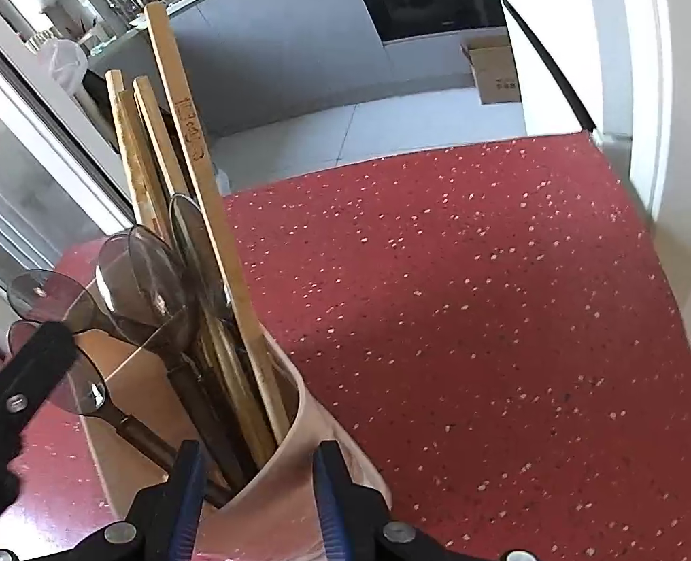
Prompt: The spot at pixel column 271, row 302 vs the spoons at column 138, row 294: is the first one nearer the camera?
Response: no

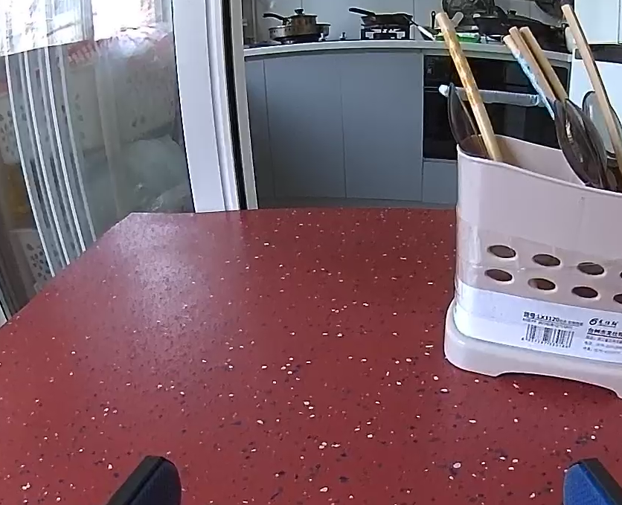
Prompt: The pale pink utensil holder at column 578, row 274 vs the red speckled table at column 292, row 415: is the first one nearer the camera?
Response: yes

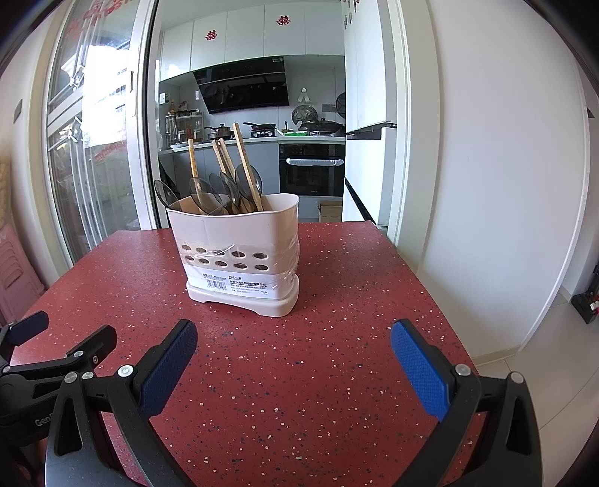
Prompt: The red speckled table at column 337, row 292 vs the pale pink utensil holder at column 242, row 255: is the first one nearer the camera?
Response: no

